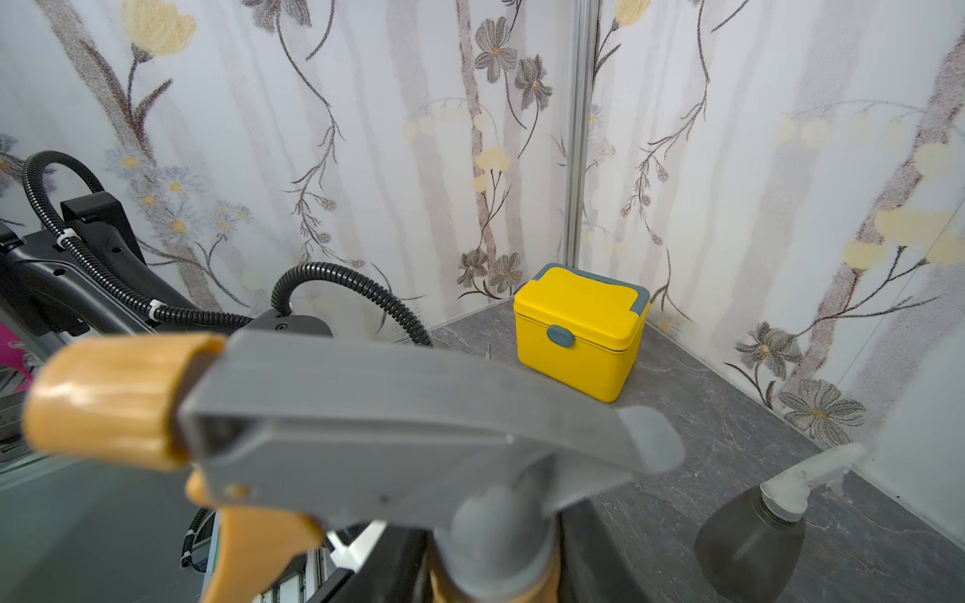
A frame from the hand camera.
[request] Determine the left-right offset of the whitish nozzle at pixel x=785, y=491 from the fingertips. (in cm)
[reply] right: 27.3
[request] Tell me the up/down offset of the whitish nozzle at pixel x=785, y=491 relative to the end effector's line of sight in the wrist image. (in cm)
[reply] down: 20.7
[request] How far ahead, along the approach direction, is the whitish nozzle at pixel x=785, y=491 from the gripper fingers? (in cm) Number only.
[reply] 14.6
